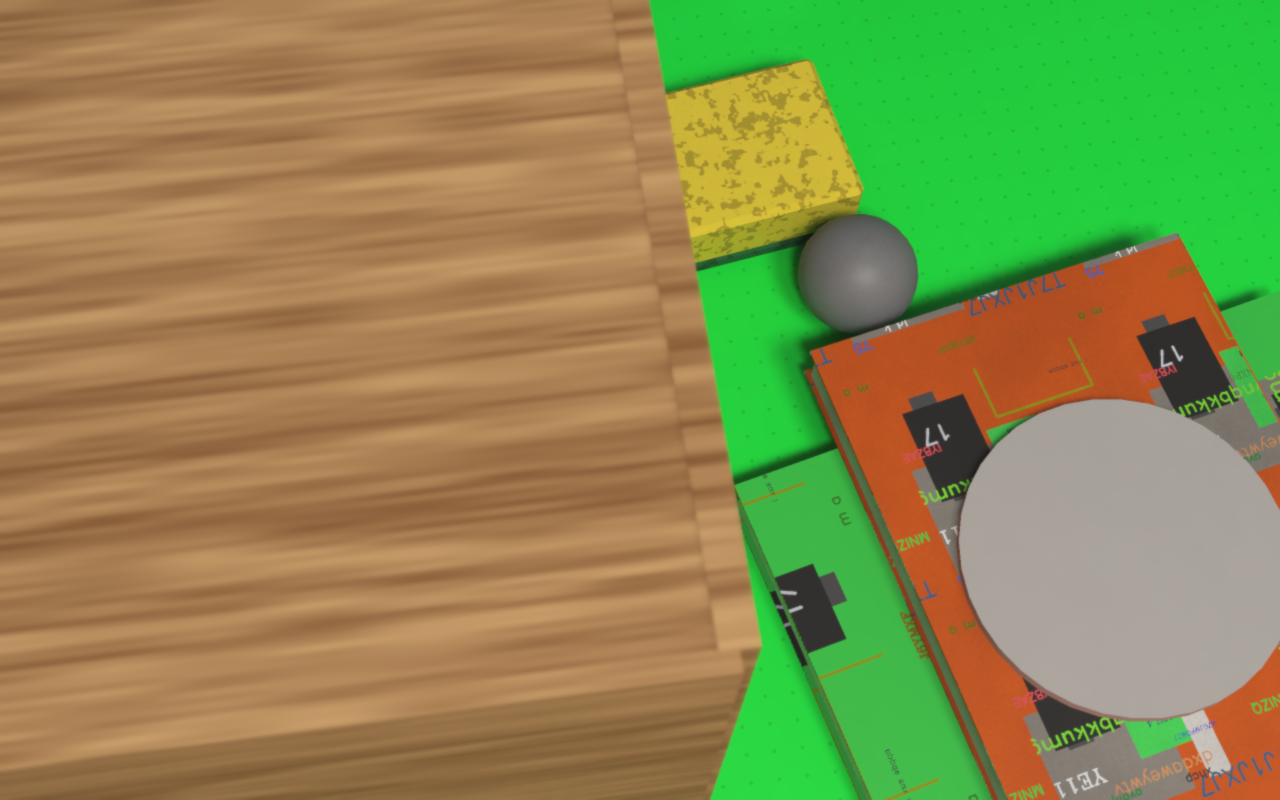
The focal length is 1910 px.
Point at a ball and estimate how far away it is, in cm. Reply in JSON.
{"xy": [858, 273], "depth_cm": 61.6}
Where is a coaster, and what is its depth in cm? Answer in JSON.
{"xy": [1123, 560], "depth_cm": 58.2}
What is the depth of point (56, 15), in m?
0.329
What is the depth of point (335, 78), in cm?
32.6
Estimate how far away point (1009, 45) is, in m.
0.699
